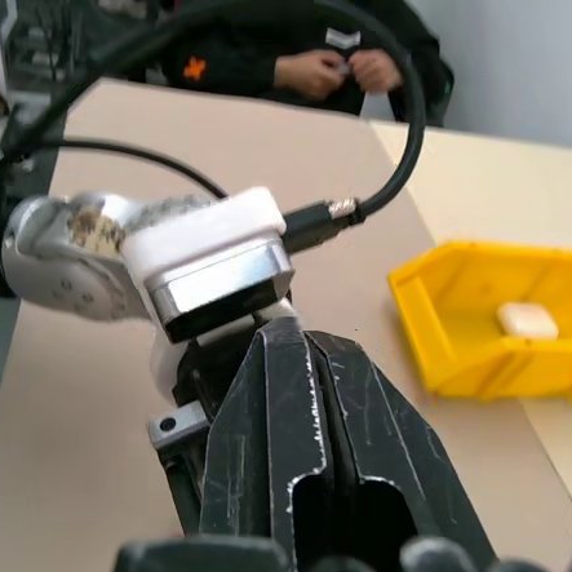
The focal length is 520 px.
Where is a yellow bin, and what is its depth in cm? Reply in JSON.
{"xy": [448, 291], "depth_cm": 44.3}
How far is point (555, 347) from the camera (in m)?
0.352
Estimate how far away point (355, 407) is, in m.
0.068
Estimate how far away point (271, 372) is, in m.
0.071
